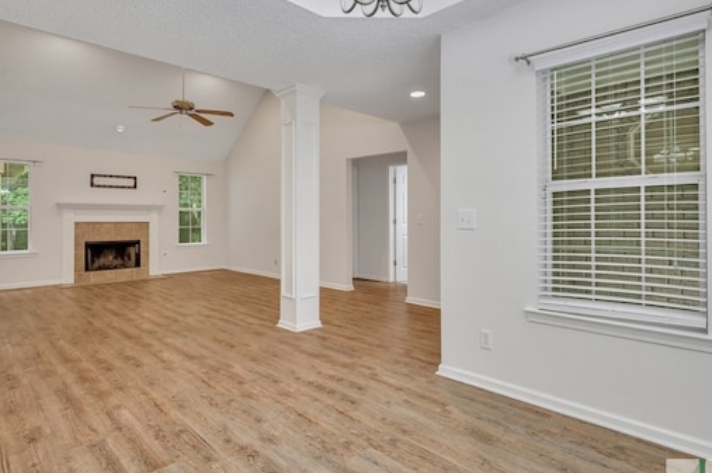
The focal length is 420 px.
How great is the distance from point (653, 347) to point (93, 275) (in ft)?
27.2

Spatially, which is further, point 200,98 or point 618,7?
point 200,98

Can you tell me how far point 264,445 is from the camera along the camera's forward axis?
7.00ft

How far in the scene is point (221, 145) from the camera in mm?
9027

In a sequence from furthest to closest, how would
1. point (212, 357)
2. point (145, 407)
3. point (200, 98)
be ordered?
point (200, 98) > point (212, 357) > point (145, 407)

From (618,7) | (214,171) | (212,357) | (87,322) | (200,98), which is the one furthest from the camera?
(214,171)

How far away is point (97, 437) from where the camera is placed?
87.7 inches

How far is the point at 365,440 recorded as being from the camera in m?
2.18

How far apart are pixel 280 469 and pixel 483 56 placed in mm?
2662

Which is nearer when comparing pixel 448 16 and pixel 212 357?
pixel 448 16

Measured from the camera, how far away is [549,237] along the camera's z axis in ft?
8.25

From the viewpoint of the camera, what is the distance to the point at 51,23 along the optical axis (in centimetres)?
273

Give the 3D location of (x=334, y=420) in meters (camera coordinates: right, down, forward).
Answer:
(-0.12, 1.03, 2.39)

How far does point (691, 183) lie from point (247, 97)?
7.69 metres

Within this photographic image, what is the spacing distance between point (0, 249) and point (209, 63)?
232 inches

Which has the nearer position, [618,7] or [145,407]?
[618,7]

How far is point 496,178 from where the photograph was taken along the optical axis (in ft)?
8.75

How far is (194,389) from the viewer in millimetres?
2830

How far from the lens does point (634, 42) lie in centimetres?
212

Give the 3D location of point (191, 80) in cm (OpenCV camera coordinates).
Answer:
(-287, -273, 721)

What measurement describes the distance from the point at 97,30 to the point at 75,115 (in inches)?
199

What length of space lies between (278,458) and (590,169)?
2.27 meters

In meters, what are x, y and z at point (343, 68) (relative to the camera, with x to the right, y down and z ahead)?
(-0.11, -1.49, 3.61)
